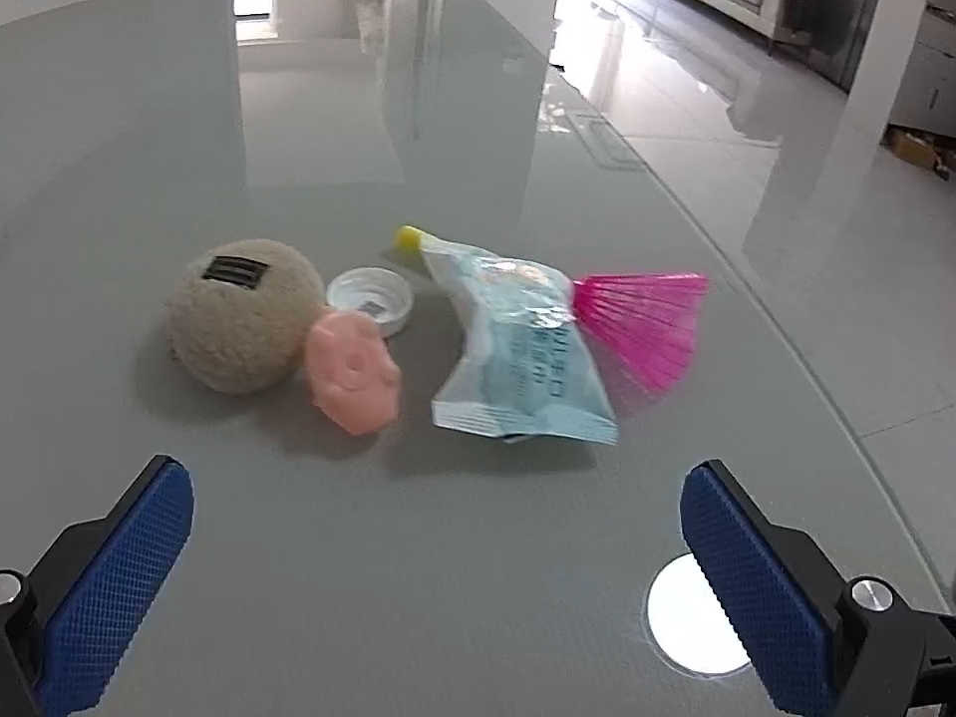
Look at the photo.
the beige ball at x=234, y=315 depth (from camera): 23.0 cm
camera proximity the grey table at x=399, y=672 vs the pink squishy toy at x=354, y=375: the grey table
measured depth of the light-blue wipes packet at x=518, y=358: 23.3 cm
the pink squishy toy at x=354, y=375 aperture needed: 3.7 cm
